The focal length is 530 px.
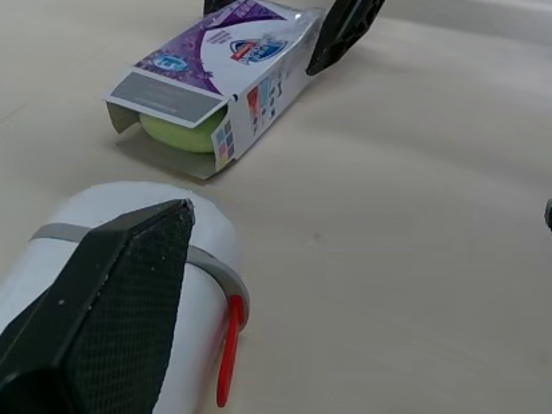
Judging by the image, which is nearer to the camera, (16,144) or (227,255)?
(227,255)

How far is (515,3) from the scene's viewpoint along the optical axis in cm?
40.6

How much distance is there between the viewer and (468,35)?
35.7cm

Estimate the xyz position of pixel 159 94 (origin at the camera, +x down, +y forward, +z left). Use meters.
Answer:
(-0.050, 0.237, 0.051)

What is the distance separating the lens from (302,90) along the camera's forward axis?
0.299 metres

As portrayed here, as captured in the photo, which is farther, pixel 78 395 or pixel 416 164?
pixel 416 164

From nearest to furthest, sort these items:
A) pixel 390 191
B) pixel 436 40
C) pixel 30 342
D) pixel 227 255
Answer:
pixel 30 342 < pixel 227 255 < pixel 390 191 < pixel 436 40

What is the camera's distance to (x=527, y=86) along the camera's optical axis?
306 millimetres

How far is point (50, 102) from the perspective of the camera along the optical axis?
288mm

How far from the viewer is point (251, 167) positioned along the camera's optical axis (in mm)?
247

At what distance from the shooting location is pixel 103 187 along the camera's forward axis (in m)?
0.174

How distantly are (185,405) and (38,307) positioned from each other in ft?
0.280

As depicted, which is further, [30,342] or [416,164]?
[416,164]

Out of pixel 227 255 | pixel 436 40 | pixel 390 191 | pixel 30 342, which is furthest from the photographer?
pixel 436 40

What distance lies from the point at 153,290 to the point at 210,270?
0.076 metres

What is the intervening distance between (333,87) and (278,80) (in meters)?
0.054

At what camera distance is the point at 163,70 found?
0.813 ft

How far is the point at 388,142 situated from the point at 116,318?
8.42 inches

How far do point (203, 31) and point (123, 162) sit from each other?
0.079 meters

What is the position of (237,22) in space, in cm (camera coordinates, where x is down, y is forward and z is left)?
(-9.6, 27.3, 2.0)

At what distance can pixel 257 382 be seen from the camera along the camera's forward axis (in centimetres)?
16.8

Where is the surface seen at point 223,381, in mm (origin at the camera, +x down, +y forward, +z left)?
(51, 156, 15)

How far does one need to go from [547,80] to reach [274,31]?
17.9cm
